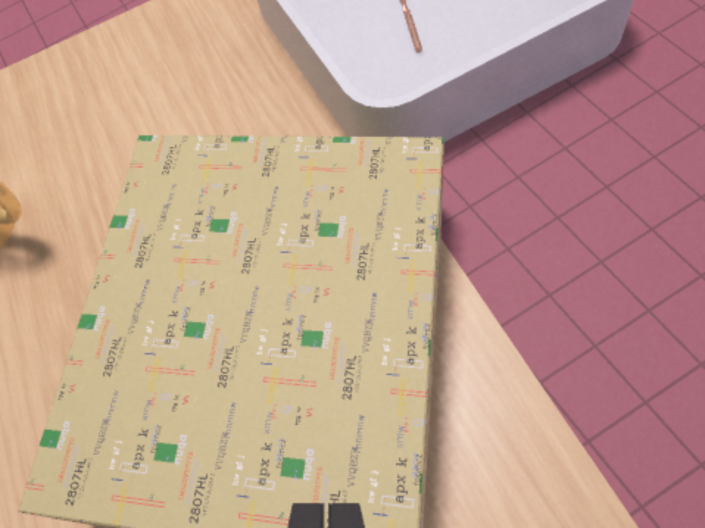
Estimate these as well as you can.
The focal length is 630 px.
Which one's further back, pixel (0, 8) or the box at (253, 339)?
Pixel (0, 8)
Pixel (364, 178) and pixel (41, 481): which of them is farther from the lens?
Pixel (364, 178)
What's the camera's distance to pixel (663, 68) in cm?
41.2 centimetres
Nearer to camera: pixel (178, 133), or pixel (601, 437)?
Pixel (601, 437)
